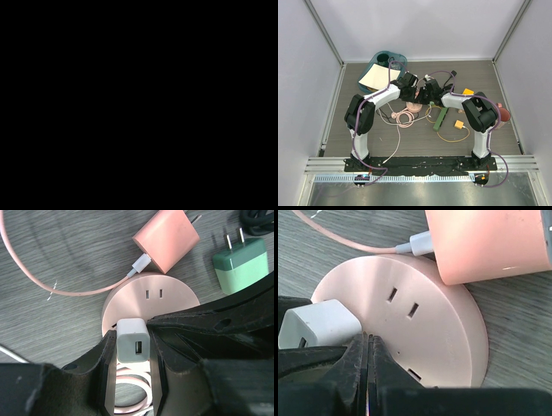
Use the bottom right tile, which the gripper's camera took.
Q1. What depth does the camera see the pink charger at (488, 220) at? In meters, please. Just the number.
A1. 0.113

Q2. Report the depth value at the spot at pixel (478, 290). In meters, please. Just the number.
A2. 0.150

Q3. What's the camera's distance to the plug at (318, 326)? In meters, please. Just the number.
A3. 0.129

